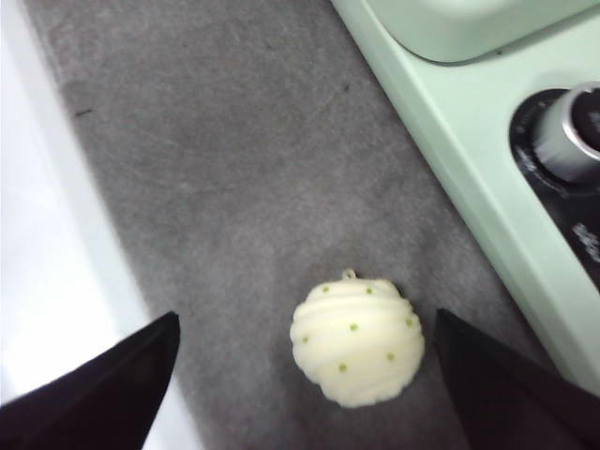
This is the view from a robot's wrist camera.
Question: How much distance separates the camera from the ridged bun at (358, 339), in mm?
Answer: The depth is 169 millimeters.

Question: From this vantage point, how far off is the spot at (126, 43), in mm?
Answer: It's 235 millimeters away.

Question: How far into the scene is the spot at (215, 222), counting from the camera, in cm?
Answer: Maybe 21 centimeters.

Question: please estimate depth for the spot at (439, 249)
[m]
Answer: The depth is 0.21 meters.

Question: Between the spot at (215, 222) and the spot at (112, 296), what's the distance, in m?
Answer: Close to 0.06 meters.

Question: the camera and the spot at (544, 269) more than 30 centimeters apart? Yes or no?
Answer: no

